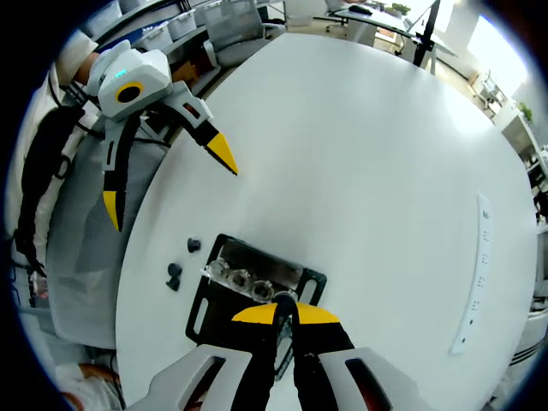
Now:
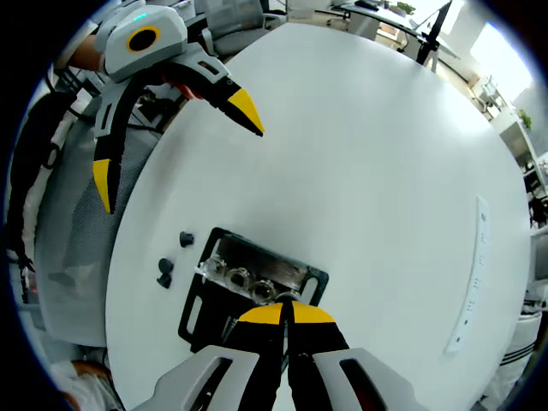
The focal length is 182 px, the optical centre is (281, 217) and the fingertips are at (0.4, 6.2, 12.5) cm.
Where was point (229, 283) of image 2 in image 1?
[231, 284]
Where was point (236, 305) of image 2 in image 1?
[240, 305]
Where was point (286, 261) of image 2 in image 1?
[284, 263]
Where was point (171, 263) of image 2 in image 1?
[180, 268]
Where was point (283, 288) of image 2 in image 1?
[281, 287]
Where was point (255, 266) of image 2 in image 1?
[255, 268]
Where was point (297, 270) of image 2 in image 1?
[294, 271]
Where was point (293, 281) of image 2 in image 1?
[290, 281]
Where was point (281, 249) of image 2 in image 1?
[280, 252]
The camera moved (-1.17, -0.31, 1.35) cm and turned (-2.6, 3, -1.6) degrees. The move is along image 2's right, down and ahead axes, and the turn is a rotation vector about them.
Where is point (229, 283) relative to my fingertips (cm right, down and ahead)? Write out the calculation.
Same point in image 1: (231, 284)
Lens distortion: small
With the camera's turn undone = (231, 284) rotated by (2.6, -3, 1.6) degrees = (220, 274)
Disparity in x = 220 − 229 = -9 px, too small to triangulate
Depth ≈ 13.9 cm
Right of the camera ≈ -4.4 cm
Down from the camera ≈ 5.5 cm
Offset = (right, down, depth) − fingertips = (-4.4, 5.5, 13.9) − (0.4, 6.2, 12.5) = (-4.8, -0.7, 1.4) cm
Is that point where the fingertips would close? maybe
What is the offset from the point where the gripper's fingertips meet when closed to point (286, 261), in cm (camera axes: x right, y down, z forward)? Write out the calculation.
Same point in image 1: (284, 263)
Lens distortion: small
With the camera's turn undone = (284, 263) rotated by (2.6, -3, 1.6) degrees = (273, 254)
Disparity in x = 273 − 286 = -13 px
Pixels from centre = 273 − 281 = -8 px
Depth = (focal length × move right − pixels from centre × move ahead) / disparity = (182 × (-1.17) − (-8) × 1.35) / (-13) = (-212.94 − (-10.8)) / (-13) = -202.14 / (-13) = 15.5 cm
Right of the camera ≈ 0.4 cm
Down from the camera ≈ 3.9 cm
Offset = (right, down, depth) − fingertips = (0.4, 3.9, 15.5) − (0.4, 6.2, 12.5) = (0.0, -2.3, 3.0) cm
Is that point where the fingertips would close? no
